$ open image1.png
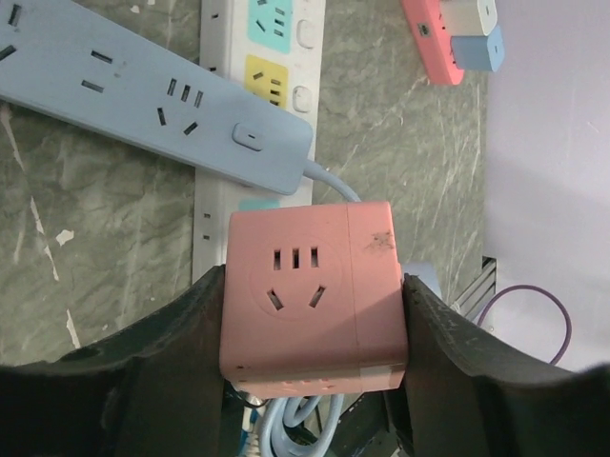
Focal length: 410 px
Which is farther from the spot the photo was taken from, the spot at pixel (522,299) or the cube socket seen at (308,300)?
The spot at pixel (522,299)
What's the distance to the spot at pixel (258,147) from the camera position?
23.7cm
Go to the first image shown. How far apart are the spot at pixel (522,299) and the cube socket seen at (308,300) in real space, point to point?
71.8cm
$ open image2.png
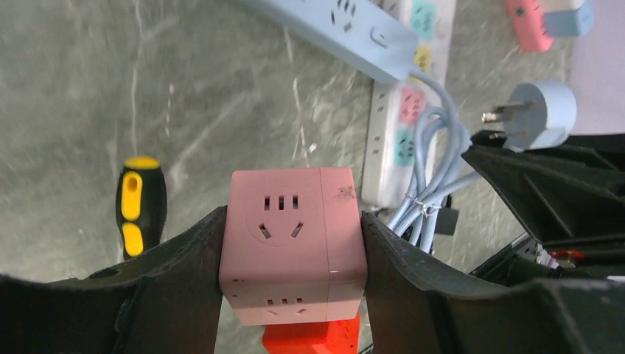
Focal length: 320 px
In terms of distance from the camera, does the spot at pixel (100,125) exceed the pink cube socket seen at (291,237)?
Yes
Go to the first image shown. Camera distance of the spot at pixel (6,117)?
18.8cm
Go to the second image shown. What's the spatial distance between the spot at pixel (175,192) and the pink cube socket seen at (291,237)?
14.1cm
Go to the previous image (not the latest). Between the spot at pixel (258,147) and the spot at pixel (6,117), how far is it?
11.4cm
